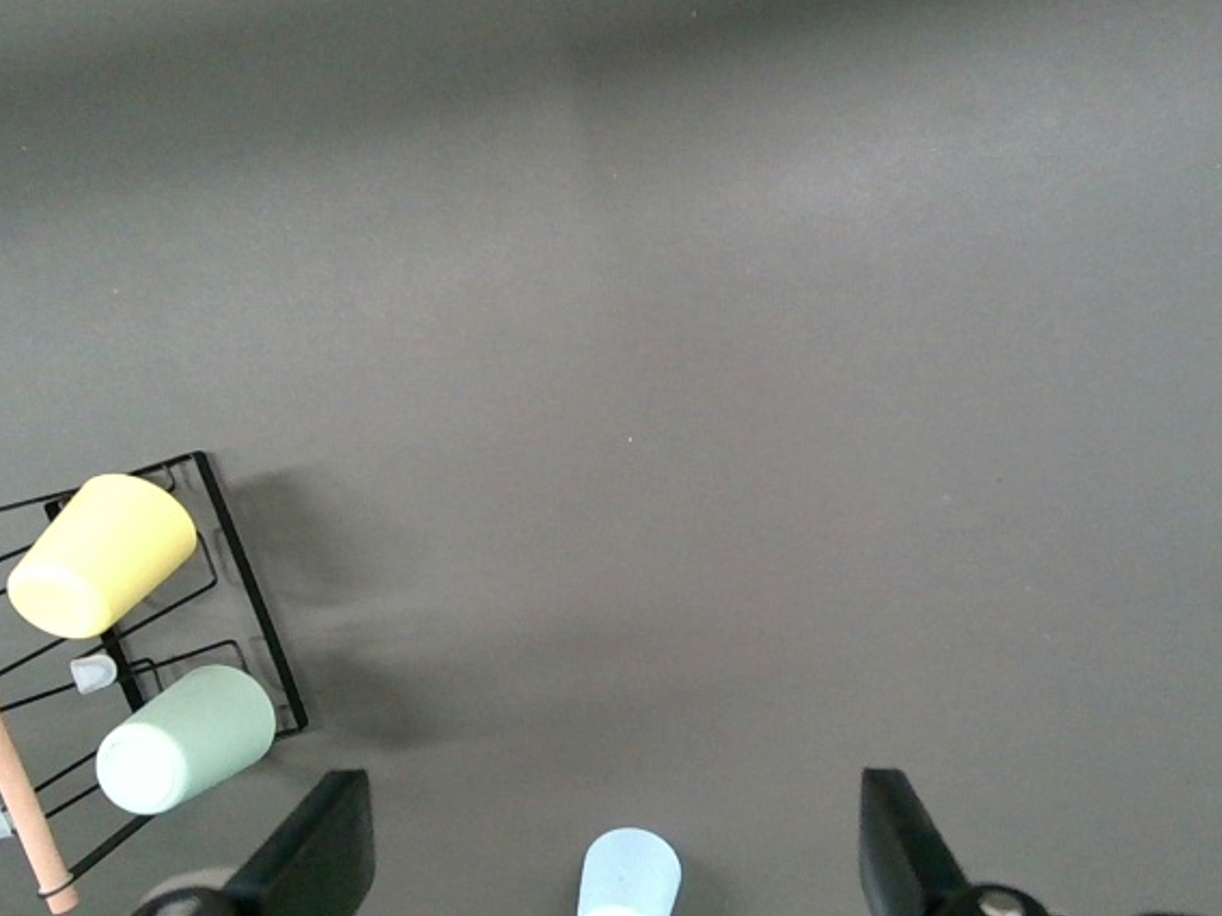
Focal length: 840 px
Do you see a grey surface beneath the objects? Yes, I do.
Who's closer to the camera, the blue cup seen at column 623, row 901 or the yellow cup seen at column 100, row 554? The yellow cup.
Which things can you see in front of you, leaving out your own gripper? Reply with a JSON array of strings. ["yellow cup", "pale green cup", "light blue cup", "black wire rack with a wooden handle"]
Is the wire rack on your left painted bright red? No, the wire rack is black.
The yellow cup seen at column 100, row 554 less wide than 16 cm? (yes/no) Yes.
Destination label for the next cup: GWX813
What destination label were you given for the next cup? GWX813
